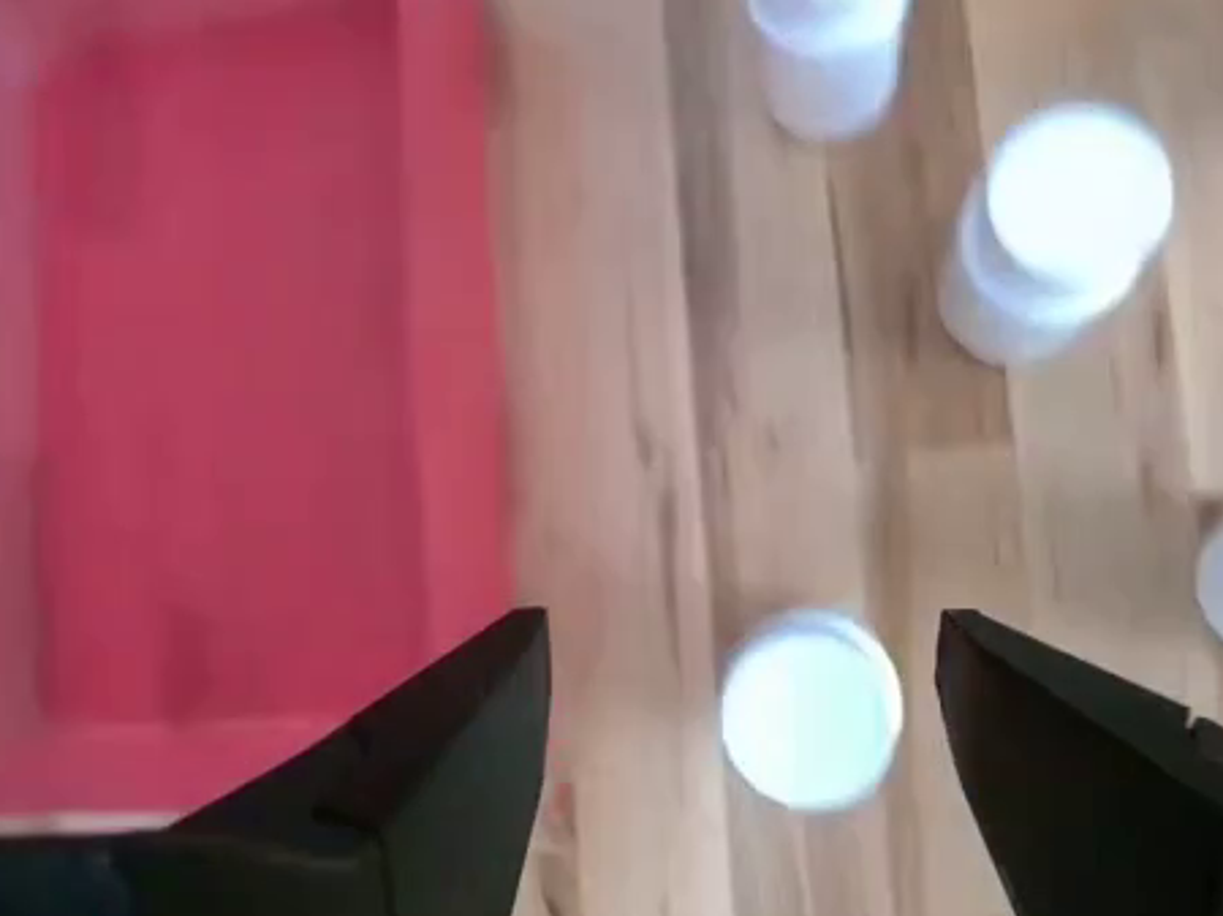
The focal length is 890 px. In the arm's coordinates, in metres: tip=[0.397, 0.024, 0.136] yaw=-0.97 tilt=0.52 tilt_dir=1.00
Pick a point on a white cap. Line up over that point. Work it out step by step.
White cap: pixel (811, 718)
Going straight down, the gripper lands at: (799, 622)
Gap right in the image ≈ 0.001 m
Gap up in the image ≈ -0.019 m
Image right, in the arm's axes = (cos(yaw), sin(yaw)) = (cos(-0.97), sin(-0.97)) = (0.565, -0.825)
Image up, in the arm's axes = (-sin(yaw), cos(yaw)) = (0.825, 0.565)
Move = gap right × image right + gap up × image up = 0.001 × (0.565, -0.825) + (-0.019) × (0.825, 0.565) = (-0.015, -0.012) m
Goal = tip + move = (0.397, 0.024) + (-0.015, -0.012) = (0.382, 0.012) m
Distance to move = √((-0.015)² + (-0.012)²) = 0.019 m
Already lined up (within 0.02 m)? 0.019 < 0.02, so yes
